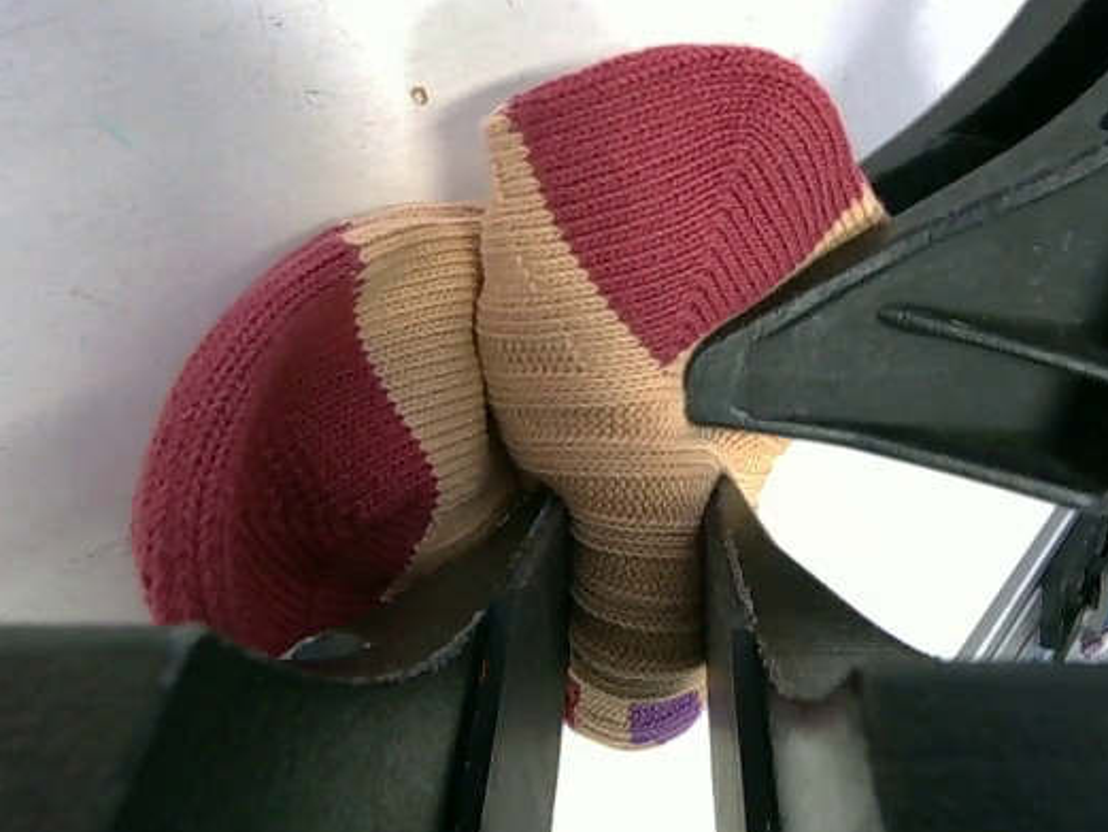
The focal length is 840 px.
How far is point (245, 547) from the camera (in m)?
0.108
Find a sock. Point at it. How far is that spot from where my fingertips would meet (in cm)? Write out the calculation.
Where the fingertips would meet: at (640, 492), depth ≈ 14.9 cm
Sock: at (668, 179), depth ≈ 11.4 cm
Ahead = object depth − fingertip depth = 11.4 − 14.9 = -3.5 cm
Right of the fingertips ≈ 0.5 cm
Down from the fingertips ≈ -4.7 cm
Straight-line distance = √(ahead² + right² + down²) = √((-3.5)² + 0.5² + (-4.7)²) = 5.9 cm
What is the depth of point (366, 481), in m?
0.119
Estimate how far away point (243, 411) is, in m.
0.103
